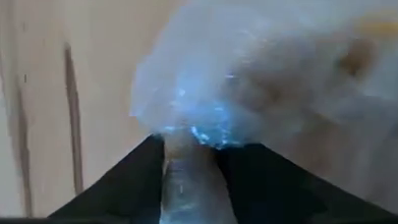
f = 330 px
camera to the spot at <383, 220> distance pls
Estimated at 44mm.
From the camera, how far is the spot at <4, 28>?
160mm or so.
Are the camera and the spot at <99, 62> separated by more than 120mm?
yes
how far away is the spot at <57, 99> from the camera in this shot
Its depth is about 167mm.
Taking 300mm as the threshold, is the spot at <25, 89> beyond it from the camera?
no
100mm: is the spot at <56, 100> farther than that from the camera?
yes
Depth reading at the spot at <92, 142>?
It's roughly 170mm from the lens.
